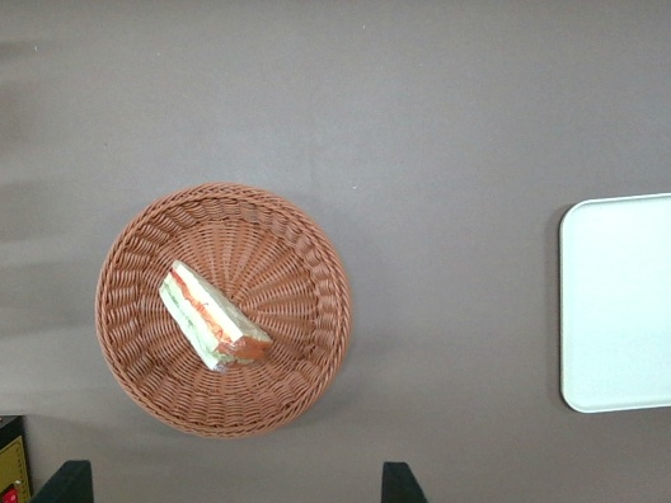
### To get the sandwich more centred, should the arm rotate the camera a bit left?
yes

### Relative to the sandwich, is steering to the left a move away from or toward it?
toward

